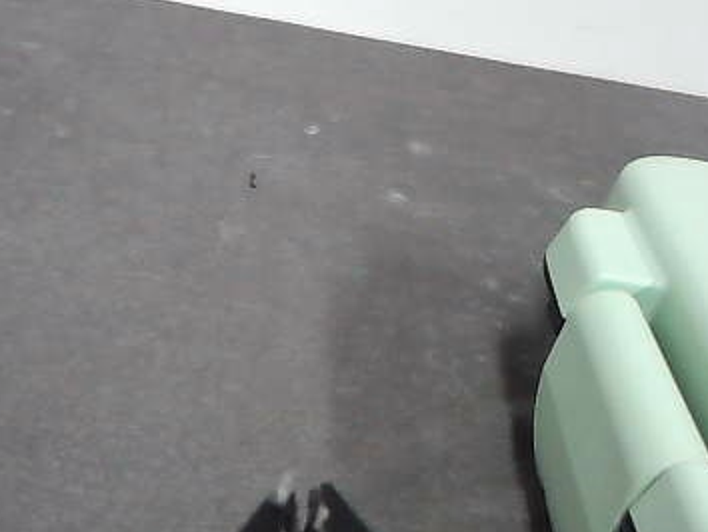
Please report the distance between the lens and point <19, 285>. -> 350 mm
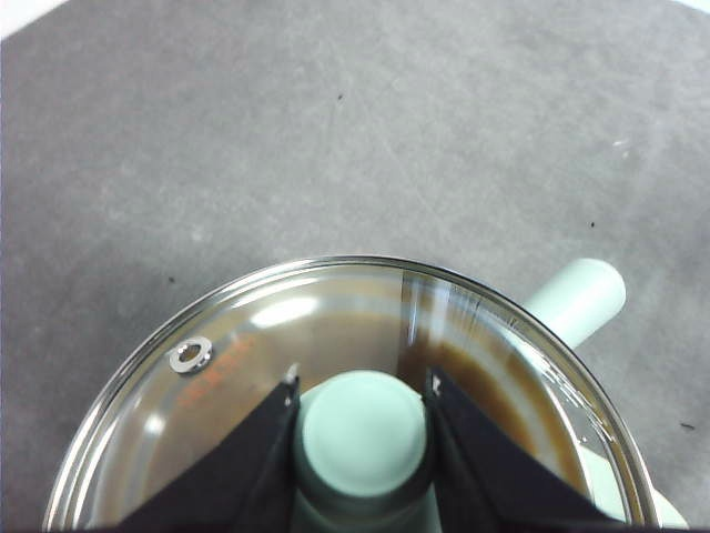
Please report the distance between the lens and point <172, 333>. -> 162 mm
